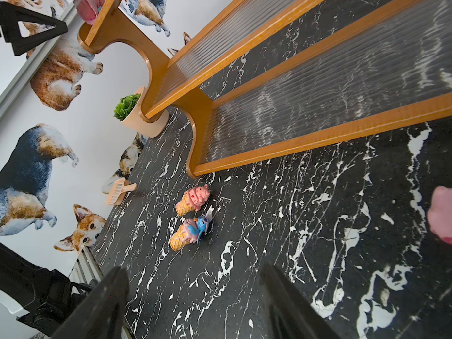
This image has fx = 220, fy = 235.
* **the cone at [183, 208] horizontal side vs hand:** left
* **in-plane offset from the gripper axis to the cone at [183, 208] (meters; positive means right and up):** (-0.024, -0.181)
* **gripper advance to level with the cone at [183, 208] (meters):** 0.257
